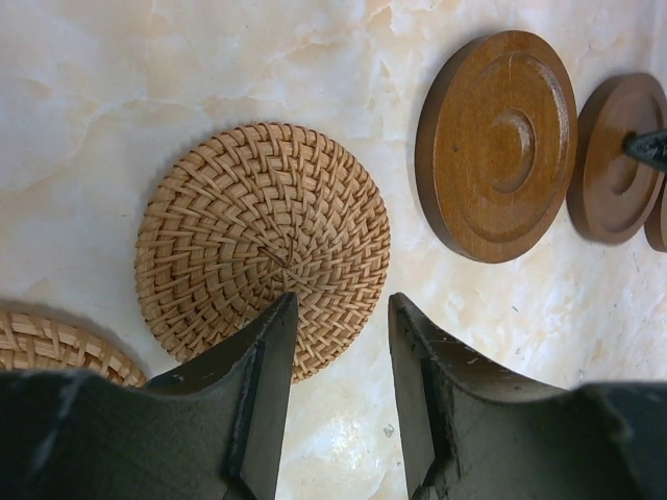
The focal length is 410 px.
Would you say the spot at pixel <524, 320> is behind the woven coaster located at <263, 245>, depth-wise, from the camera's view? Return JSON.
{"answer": true}
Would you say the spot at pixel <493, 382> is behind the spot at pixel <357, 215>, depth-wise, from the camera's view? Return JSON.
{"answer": false}
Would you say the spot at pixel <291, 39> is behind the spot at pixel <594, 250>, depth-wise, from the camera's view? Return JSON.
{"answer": false}
